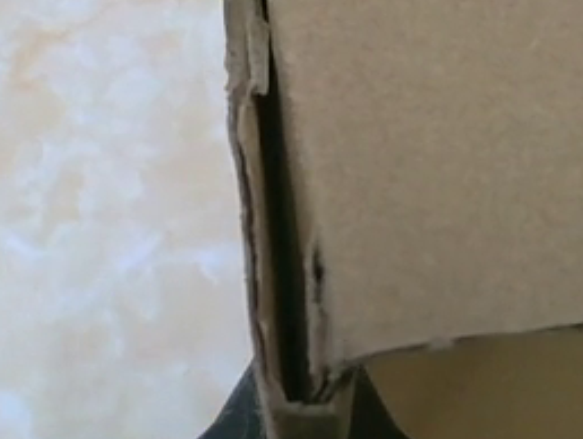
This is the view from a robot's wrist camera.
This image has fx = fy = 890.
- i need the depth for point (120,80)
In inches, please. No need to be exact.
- Approximately 15 inches.
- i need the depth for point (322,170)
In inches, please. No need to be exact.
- Approximately 3 inches.
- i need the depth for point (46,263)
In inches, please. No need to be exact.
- Approximately 13 inches.
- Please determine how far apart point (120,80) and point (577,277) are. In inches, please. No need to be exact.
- My estimate is 13 inches.
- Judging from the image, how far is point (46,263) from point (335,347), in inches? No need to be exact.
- Straight line: 11 inches.
